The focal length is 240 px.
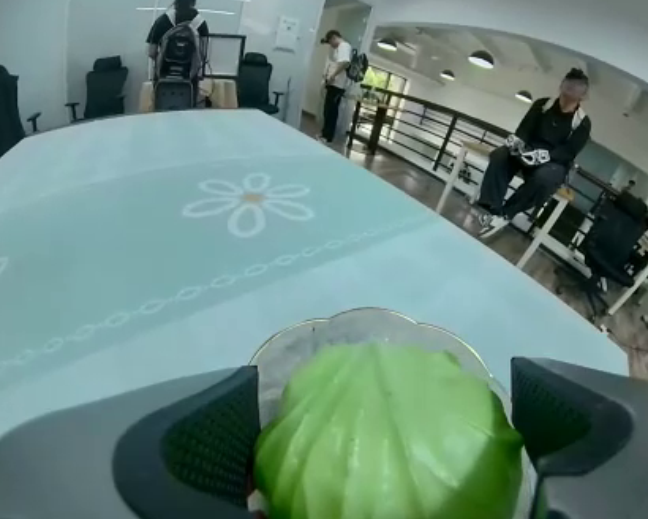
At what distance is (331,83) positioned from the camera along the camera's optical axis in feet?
8.874

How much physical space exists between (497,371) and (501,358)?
0.016m

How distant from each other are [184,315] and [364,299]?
13.9 cm

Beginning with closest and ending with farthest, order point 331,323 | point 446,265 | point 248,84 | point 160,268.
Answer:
point 331,323
point 160,268
point 446,265
point 248,84

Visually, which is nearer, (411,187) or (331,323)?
(331,323)

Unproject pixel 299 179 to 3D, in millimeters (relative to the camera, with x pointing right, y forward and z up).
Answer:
(-41, 368, 124)

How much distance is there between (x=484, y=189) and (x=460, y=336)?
5.611ft

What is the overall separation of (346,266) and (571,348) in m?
0.261

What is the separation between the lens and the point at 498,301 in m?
0.210

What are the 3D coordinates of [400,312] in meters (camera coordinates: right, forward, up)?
(0.064, 0.192, -0.046)

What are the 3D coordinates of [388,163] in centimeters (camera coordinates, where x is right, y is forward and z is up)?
(83.2, 301.5, 131.2)

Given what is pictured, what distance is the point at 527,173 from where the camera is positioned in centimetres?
119.1

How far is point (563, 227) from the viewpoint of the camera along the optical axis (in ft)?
6.397

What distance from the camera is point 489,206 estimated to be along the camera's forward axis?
4.667 feet

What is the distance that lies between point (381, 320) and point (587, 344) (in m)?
0.263

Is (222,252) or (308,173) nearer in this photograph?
(222,252)

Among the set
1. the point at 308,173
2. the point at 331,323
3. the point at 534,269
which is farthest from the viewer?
the point at 534,269

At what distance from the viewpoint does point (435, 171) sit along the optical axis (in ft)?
9.626

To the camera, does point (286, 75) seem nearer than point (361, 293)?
No

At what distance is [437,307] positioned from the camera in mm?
199

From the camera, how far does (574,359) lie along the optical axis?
149 mm

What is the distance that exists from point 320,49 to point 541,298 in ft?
15.614

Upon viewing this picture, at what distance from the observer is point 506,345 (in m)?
0.167
